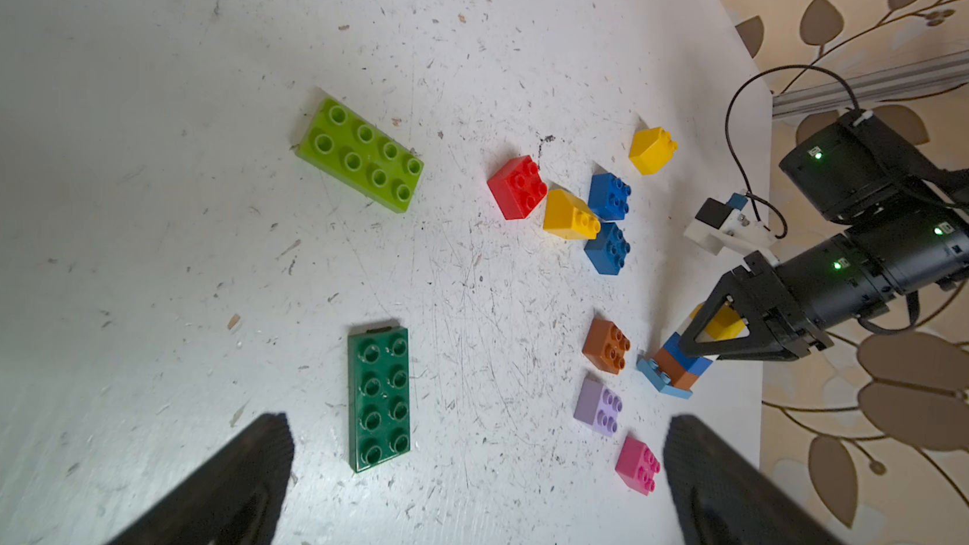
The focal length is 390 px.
Operator: Does the small red lego brick at (517, 187) measure wider than 2 centimeters across? Yes or no?
Robot: yes
Operator: Does the lime brick at (346, 148) measure wider than 6 centimeters across? Yes or no?
Robot: no
Operator: Give me a length estimate for the lime brick at (346, 148). Answer in centimeters. Leave out the unit.
Robot: 6.2
Operator: Camera-to-lime brick at (346, 148) range? Answer in centimeters. Leave out the unit.
Robot: 20.1
